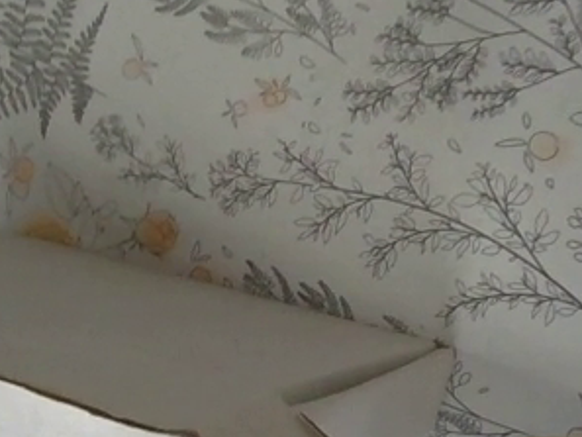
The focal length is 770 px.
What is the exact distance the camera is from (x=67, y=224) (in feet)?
1.03

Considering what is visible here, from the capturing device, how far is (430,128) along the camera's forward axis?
0.821 ft

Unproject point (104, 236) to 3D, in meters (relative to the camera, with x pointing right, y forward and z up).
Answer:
(-0.074, 0.306, -0.007)

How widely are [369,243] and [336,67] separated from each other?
6.2cm

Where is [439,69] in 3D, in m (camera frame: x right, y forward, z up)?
(0.049, 0.249, 0.049)

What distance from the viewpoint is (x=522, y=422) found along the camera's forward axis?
9.31 inches

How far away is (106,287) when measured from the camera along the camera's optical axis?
0.23 m

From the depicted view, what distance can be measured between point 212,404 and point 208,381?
1.3 cm

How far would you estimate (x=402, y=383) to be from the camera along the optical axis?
198 millimetres

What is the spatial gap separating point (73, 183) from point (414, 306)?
149 millimetres

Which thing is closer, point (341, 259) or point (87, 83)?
point (341, 259)

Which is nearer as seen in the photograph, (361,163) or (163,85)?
(361,163)

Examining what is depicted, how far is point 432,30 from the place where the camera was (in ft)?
0.82

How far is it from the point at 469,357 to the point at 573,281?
0.04 metres

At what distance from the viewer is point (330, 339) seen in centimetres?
20.8

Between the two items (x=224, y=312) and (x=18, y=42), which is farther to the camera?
(x=18, y=42)

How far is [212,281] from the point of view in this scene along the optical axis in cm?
28.4
